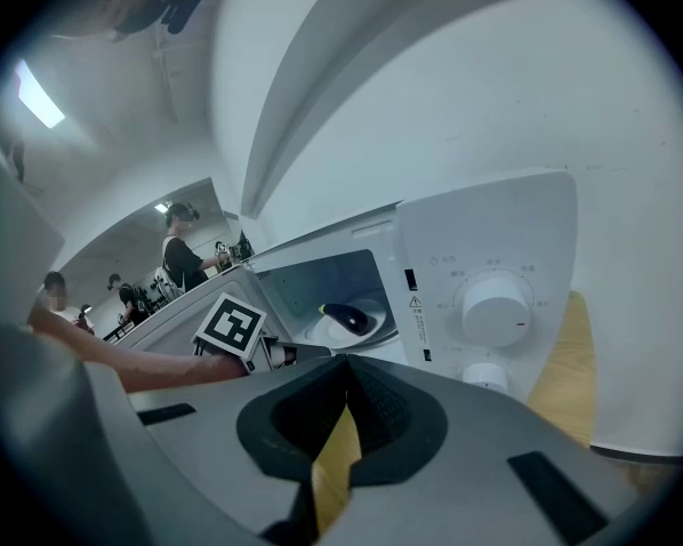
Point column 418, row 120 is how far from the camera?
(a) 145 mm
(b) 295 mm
b
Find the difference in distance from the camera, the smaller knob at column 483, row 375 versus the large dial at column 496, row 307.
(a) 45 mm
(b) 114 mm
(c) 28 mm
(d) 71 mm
c
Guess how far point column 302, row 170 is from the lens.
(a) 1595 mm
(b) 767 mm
b
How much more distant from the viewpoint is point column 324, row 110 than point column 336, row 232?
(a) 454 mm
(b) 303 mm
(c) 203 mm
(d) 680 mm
b
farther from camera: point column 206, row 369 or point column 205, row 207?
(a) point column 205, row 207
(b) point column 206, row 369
a
